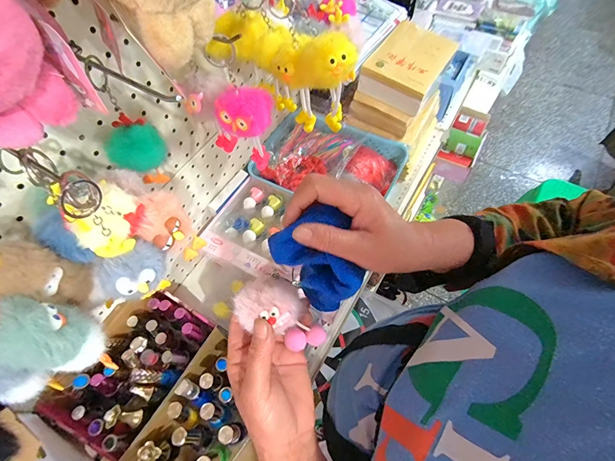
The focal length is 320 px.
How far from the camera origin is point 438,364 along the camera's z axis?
26.1 centimetres

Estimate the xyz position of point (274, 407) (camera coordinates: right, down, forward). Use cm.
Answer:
(-2.8, 14.7, 26.8)

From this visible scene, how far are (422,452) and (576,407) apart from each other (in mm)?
98

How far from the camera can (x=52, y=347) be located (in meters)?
0.255

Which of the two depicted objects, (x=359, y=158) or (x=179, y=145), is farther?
(x=359, y=158)

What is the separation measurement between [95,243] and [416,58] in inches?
22.69

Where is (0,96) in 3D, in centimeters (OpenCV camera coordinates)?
(-12.9, -5.7, 13.6)

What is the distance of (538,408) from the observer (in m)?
0.197

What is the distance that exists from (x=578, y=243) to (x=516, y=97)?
204.4cm

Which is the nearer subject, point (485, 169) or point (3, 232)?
point (3, 232)

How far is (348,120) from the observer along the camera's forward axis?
0.654 metres

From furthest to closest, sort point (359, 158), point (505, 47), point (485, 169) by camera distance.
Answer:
point (485, 169), point (505, 47), point (359, 158)

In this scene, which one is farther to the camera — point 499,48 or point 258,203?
point 499,48

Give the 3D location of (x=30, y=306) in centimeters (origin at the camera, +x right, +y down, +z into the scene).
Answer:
(-20.8, 5.7, 24.2)

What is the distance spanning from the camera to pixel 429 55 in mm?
582

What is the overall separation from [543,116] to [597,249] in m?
2.030

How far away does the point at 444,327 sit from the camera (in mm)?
283

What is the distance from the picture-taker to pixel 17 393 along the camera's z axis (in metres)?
0.269

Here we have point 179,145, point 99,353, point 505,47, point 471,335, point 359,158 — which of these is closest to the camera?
point 471,335

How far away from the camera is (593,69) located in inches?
74.42

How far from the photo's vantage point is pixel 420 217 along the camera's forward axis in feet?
3.686

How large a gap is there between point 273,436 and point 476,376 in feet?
0.545

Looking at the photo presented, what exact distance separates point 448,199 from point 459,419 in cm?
145.3
